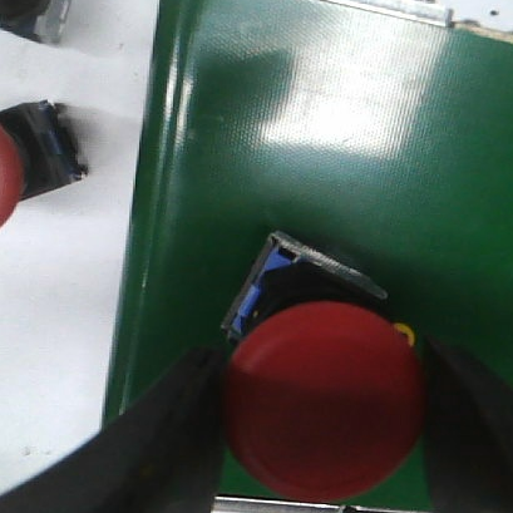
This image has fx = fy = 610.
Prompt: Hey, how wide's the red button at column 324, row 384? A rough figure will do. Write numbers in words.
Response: Thirty-nine millimetres

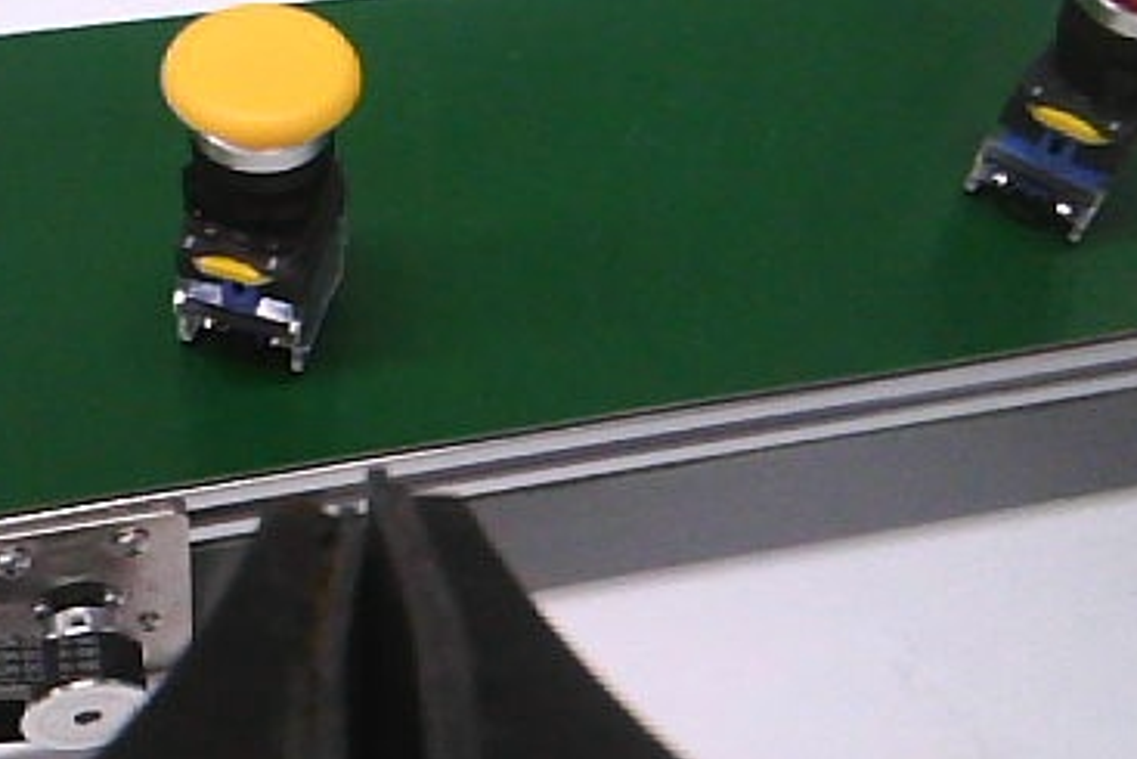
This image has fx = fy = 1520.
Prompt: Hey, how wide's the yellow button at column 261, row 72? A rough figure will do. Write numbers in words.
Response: Thirty-eight millimetres

